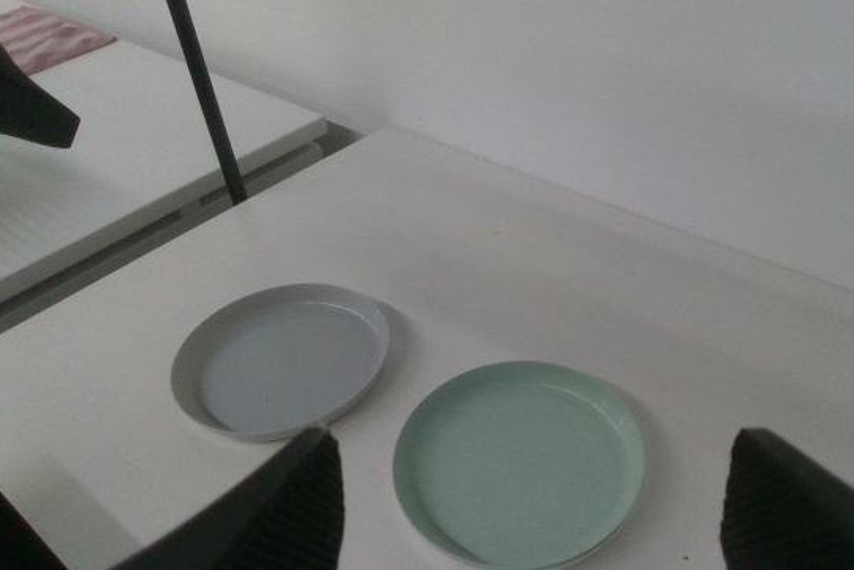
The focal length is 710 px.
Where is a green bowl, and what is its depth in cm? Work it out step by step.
Location: (519, 459)
Opposite edges: (392, 465), (646, 465)
Apparent size = 646 - 392 = 254 px
Physical size ≈ 18.5 cm
Distance from the camera = focal length * physical size / apparent size = 710 * 18.5 / 254 = 51.7 cm
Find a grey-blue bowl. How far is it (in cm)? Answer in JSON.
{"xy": [285, 357], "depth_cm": 64.6}
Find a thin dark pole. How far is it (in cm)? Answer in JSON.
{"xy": [206, 95], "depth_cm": 79.9}
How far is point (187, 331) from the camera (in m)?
0.68
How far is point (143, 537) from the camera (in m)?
0.51
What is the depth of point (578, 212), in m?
0.80
